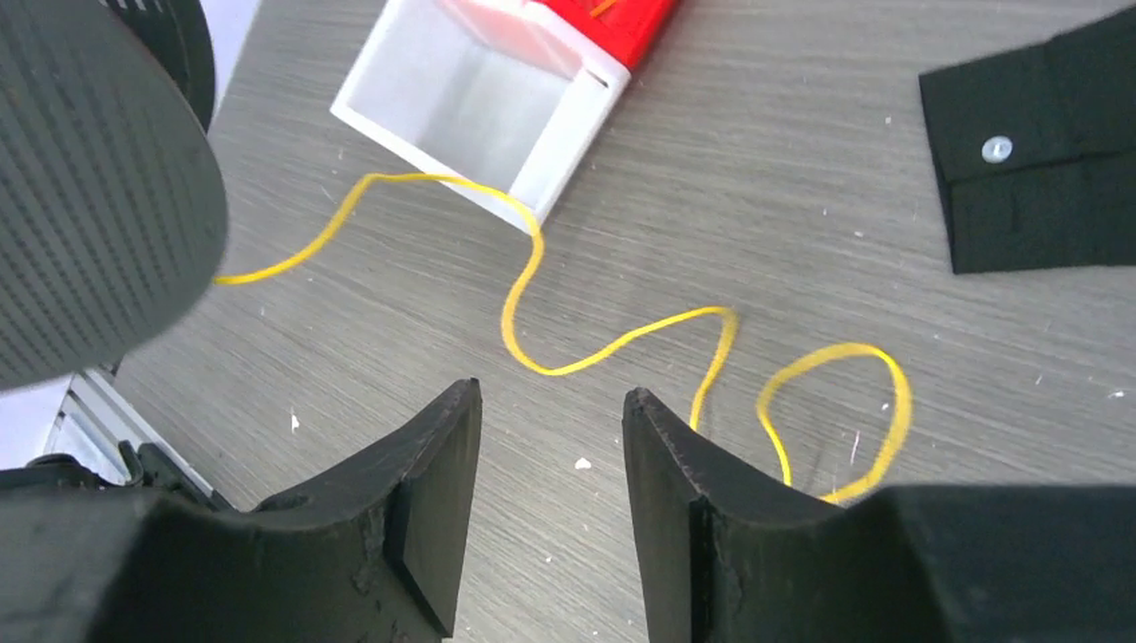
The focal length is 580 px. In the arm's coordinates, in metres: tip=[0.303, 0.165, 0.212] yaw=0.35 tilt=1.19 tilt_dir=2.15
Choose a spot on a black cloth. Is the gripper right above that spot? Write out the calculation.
Black cloth: at (1038, 208)
Going straight down, the gripper lands at: (728, 442)
Error right in the image ≈ 0.153 m
Error up in the image ≈ 0.101 m
Image right, in the arm's axes = (cos(yaw), sin(yaw)) = (cos(0.35), sin(0.35)) = (0.939, 0.343)
Image up, in the arm's axes = (-sin(yaw), cos(yaw)) = (-0.343, 0.939)
Move = error right * image right + error up * image up = 0.153 * (0.939, 0.343) + 0.101 * (-0.343, 0.939) = (0.109, 0.147) m
Goal = tip + move = (0.303, 0.165) + (0.109, 0.147) = (0.412, 0.312) m
Distance to move = sqrt(0.109^2 + 0.147^2) = 0.183 m
Lined up (within 0.02 m)? 0.183 >= 0.02, so no
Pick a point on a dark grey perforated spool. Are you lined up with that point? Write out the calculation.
Dark grey perforated spool: at (111, 188)
Going straight down, the gripper lands at: (728, 442)
Error right in the image ≈ -0.088 m
Error up in the image ≈ 0.050 m
Image right, in the arm's axes = (cos(yaw), sin(yaw)) = (cos(0.35), sin(0.35)) = (0.939, 0.343)
Image up, in the arm's axes = (-sin(yaw), cos(yaw)) = (-0.343, 0.939)
Move = error right * image right + error up * image up = -0.088 * (0.939, 0.343) + 0.050 * (-0.343, 0.939) = (-0.100, 0.017) m
Goal = tip + move = (0.303, 0.165) + (-0.100, 0.017) = (0.203, 0.182) m
Distance to move = sqrt((-0.100)^2 + 0.017^2) = 0.101 m
Lined up (within 0.02 m)? 0.101 >= 0.02, so no
